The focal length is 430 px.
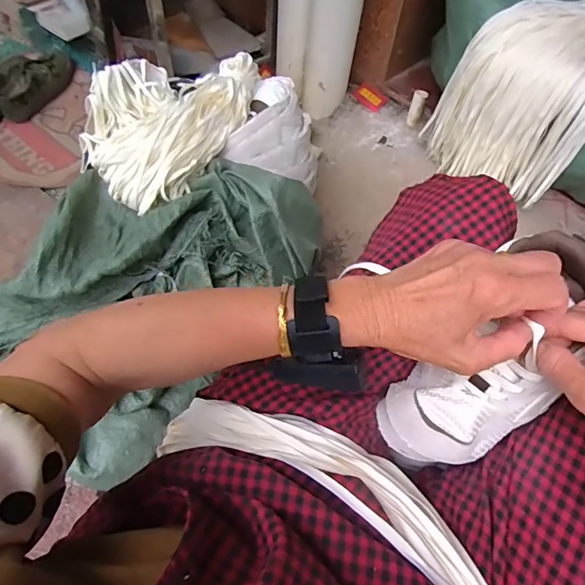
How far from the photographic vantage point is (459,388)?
35.1cm

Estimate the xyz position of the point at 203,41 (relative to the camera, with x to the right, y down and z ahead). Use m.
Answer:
(-0.241, -0.679, 1.153)

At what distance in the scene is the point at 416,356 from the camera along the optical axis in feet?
0.96

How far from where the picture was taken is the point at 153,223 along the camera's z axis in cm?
62.2

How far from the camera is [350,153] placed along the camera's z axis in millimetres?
1035

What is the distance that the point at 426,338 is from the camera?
11.13 inches

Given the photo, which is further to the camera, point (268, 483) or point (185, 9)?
point (185, 9)

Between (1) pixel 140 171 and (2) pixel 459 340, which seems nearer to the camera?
(2) pixel 459 340

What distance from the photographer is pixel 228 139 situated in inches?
28.55

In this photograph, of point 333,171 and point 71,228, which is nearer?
point 71,228

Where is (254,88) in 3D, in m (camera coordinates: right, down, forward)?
(-0.075, -0.403, 0.841)

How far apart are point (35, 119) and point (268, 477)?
1192mm

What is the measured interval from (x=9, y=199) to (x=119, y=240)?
1.548 feet

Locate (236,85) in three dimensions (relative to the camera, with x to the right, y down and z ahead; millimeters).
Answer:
(-103, -381, 782)

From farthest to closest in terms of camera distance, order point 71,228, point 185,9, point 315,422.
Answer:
point 185,9 → point 71,228 → point 315,422

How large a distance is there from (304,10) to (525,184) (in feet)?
2.04

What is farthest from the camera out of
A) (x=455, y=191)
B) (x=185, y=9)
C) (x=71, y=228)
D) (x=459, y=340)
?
(x=185, y=9)

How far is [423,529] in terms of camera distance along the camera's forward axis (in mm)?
318

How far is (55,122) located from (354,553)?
1.25 m

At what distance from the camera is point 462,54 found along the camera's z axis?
82.1 centimetres

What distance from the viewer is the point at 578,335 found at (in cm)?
28.4

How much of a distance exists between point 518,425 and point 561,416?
34 millimetres

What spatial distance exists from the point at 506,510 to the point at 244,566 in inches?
8.48
